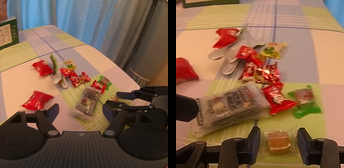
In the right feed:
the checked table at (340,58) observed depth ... 0.288 metres
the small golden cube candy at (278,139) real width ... 0.021 metres
